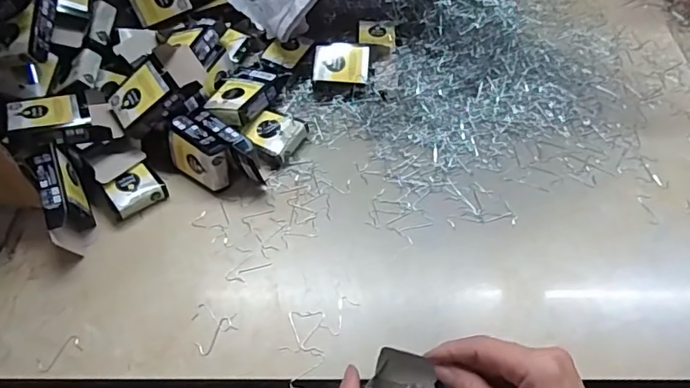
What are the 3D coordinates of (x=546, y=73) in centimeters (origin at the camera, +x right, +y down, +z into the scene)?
(24.2, -14.5, 60.9)

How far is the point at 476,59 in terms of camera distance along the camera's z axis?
597 millimetres

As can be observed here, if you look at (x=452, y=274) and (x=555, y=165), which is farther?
(x=555, y=165)

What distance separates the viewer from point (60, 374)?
0.423 meters

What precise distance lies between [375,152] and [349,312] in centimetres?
18.6

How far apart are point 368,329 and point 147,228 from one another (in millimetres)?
243

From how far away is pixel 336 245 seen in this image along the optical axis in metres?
0.486

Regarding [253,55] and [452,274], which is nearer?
[452,274]

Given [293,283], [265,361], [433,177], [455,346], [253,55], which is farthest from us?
[253,55]

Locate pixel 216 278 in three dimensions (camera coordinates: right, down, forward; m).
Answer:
(-0.119, 0.078, 0.470)

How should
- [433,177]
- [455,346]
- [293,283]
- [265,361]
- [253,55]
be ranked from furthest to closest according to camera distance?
[253,55] > [433,177] > [293,283] > [265,361] > [455,346]

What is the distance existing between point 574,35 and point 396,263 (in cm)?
40.6

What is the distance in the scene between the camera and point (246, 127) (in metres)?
0.543

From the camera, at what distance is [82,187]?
1.679 ft

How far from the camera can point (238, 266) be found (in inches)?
18.74

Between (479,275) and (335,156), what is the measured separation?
198mm

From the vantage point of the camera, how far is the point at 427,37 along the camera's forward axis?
0.607 meters

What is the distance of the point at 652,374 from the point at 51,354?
1.624 feet

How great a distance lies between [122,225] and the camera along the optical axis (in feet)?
1.666

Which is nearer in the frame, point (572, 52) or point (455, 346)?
point (455, 346)

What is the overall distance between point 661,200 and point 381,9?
1.248 ft

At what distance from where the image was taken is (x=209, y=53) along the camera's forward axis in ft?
1.850

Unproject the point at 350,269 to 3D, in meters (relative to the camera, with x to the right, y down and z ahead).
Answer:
(0.005, 0.070, 0.471)
